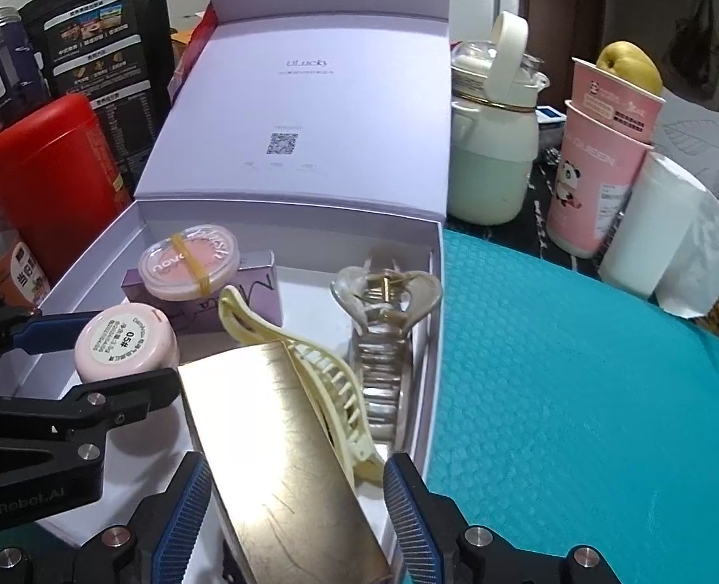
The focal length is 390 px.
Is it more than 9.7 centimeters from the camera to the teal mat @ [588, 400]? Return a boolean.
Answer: True
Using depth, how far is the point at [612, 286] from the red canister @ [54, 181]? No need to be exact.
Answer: Roughly 46 centimeters
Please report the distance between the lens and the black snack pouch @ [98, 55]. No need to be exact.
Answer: Roughly 25 centimeters
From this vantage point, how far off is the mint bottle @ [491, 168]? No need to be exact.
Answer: Roughly 30 centimeters
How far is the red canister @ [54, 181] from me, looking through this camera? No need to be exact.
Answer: Roughly 21 centimeters
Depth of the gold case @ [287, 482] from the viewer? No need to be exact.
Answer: Roughly 12 centimeters
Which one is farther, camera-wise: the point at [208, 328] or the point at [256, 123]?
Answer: The point at [256, 123]
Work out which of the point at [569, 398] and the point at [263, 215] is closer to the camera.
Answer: The point at [569, 398]
